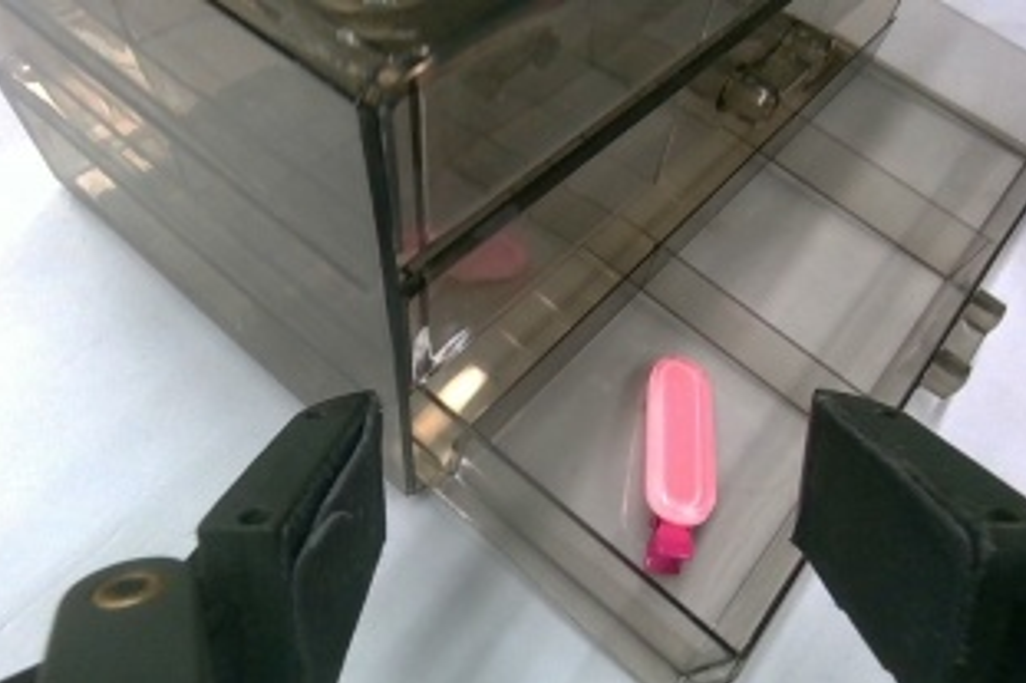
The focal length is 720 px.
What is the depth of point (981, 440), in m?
0.184
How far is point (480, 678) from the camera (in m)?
0.143
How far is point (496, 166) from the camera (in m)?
0.099
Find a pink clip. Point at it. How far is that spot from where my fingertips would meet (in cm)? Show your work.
Where the fingertips would meet: at (585, 443), depth: about 11.4 cm
Pink clip: at (681, 489), depth: about 15.2 cm
Forward = object depth - fingertip depth = 15.2 - 11.4 = 3.8 cm
Right of the fingertips: about 2.4 cm
Down from the fingertips: about 1.2 cm
Total distance = sqrt(forward^2 + right^2 + down^2) = sqrt(3.8^2 + 2.4^2 + 1.2^2) = 4.7 cm
